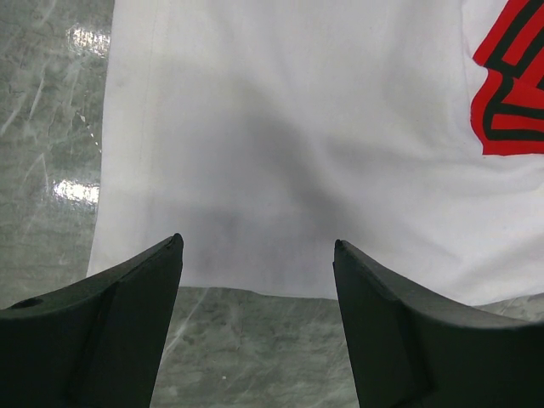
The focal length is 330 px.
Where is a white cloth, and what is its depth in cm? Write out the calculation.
Pixel: (280, 127)
Opposite edges: (103, 152), (481, 152)
Span in the image = 481 − 103 = 378 px
True span ≈ 22.7 cm
Distance = focal length × true span / span in the image = 330 × 22.7 / 378 = 19.8 cm
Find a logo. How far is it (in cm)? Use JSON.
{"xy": [507, 110], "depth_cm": 20.5}
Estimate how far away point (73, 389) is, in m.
0.072
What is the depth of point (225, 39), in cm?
17.0
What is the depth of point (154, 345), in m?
0.116
